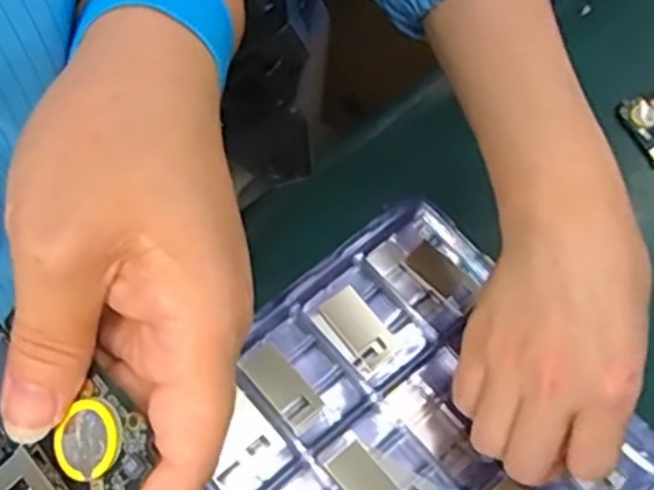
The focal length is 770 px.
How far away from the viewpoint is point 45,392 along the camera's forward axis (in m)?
0.183

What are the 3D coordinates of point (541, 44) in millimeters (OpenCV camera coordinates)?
(95, -92, 372)

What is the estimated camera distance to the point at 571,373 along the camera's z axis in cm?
34.8

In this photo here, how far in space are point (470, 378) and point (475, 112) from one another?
12.8 centimetres

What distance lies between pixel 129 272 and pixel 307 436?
231mm

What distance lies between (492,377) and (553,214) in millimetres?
79

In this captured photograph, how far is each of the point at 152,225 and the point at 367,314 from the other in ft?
0.841

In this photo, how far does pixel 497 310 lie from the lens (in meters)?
0.371

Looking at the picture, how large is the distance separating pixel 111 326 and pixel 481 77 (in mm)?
242

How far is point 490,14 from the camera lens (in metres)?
0.372

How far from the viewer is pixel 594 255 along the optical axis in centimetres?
35.2

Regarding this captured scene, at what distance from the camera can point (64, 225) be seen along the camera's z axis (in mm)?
166

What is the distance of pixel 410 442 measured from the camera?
0.396m

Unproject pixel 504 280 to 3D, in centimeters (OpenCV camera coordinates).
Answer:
(8.0, 1.7, 37.1)

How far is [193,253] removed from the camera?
0.571 ft

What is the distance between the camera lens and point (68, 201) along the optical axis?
6.59 inches

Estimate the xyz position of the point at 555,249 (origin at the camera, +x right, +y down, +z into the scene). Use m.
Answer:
(0.098, 0.002, 0.358)

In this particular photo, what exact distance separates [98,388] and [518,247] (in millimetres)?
232
